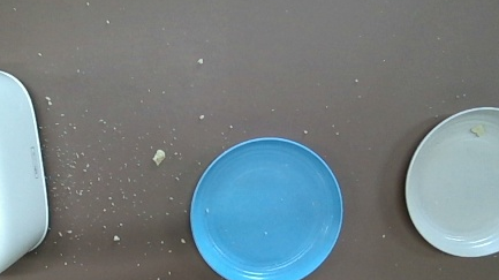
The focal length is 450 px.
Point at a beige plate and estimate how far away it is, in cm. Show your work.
Location: (479, 198)
Edges: (478, 107), (478, 256)
Span in the image = 256 - 107 = 149 px
Real span ≈ 19.8 cm
Distance = focal length * real span / span in the image = 450 * 19.8 / 149 = 59.8 cm
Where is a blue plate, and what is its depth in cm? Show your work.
Location: (265, 212)
Edges: (189, 213), (342, 213)
Span in the image = 342 - 189 = 153 px
Real span ≈ 20.0 cm
Distance = focal length * real span / span in the image = 450 * 20.0 / 153 = 58.8 cm
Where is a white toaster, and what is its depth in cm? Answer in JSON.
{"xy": [5, 174], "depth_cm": 43.9}
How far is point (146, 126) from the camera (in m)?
0.575
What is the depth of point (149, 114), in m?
0.572
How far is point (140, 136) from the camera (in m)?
0.577
